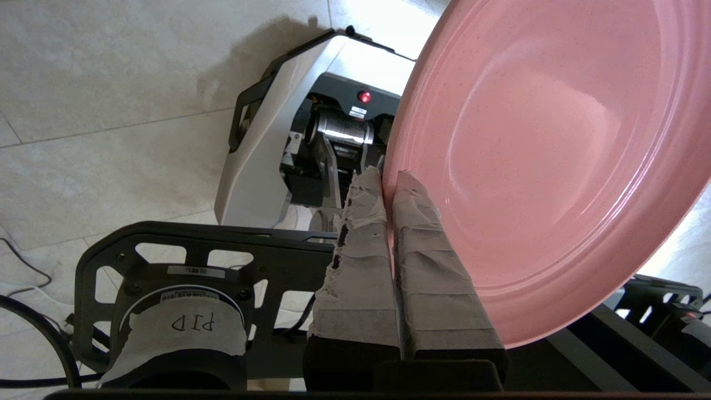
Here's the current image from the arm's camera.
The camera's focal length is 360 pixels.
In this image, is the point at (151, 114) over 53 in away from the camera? nope
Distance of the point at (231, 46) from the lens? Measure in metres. Close to 0.993 m.
